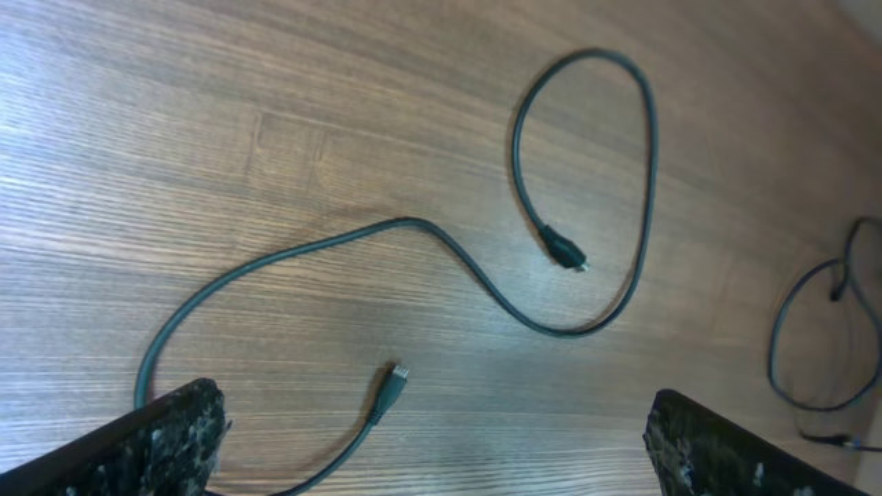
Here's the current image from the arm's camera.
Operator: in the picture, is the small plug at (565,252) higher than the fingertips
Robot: Yes.
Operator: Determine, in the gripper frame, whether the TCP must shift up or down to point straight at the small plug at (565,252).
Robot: Down.
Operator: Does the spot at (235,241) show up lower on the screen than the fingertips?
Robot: No.
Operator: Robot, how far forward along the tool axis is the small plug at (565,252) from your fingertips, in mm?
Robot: 253 millimeters.
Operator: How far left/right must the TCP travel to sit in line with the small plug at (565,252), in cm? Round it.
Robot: Right by 10 centimeters.
